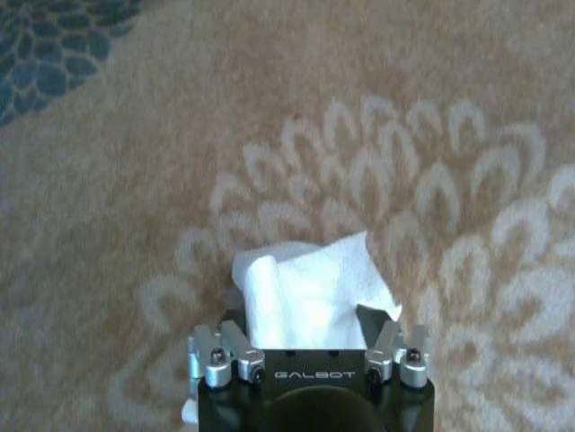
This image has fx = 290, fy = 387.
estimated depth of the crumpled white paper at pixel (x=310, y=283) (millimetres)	232
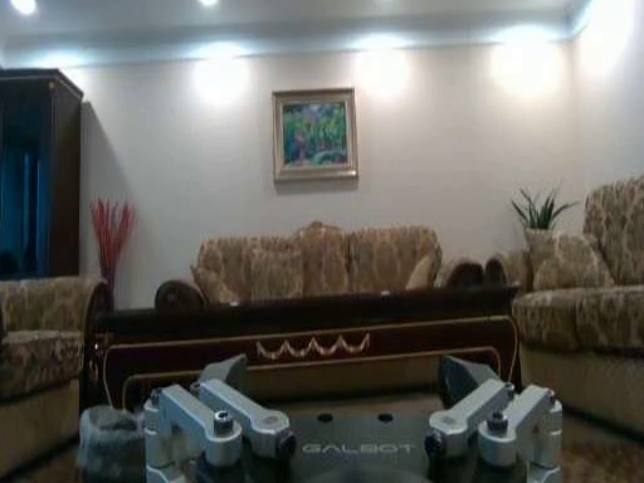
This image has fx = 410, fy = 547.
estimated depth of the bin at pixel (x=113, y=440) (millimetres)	1023
